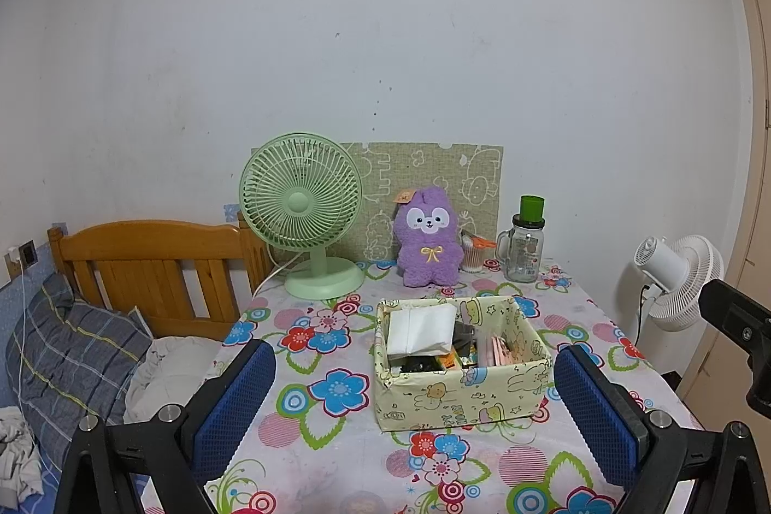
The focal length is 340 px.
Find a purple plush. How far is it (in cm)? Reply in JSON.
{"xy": [425, 225], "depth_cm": 70.5}
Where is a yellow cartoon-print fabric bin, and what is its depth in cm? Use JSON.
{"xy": [443, 398], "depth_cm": 33.4}
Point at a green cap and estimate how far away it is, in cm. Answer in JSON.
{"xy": [532, 206], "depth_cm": 66.5}
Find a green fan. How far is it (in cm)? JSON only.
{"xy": [301, 181], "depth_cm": 52.2}
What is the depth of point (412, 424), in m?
0.35
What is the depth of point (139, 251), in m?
0.73
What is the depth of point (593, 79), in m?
0.69
